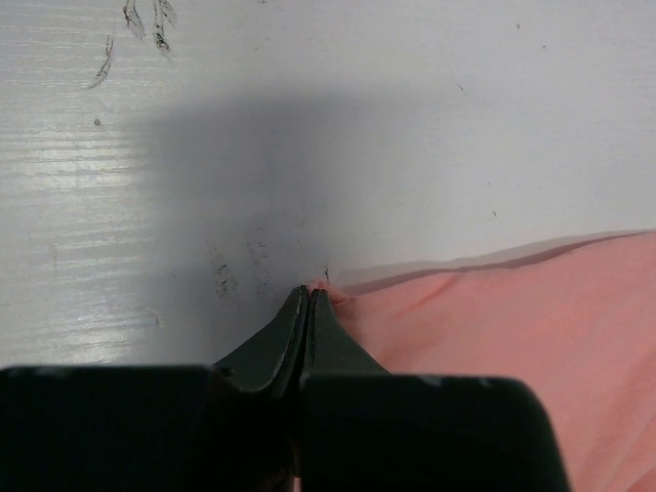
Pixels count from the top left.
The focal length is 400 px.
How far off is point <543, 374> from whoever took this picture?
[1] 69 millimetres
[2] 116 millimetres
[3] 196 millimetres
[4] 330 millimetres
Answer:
[3] 196 millimetres
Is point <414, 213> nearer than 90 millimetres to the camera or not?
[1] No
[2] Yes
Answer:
[1] No
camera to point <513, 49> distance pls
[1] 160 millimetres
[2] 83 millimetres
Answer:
[1] 160 millimetres
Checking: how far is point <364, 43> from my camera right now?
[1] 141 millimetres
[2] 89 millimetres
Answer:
[1] 141 millimetres
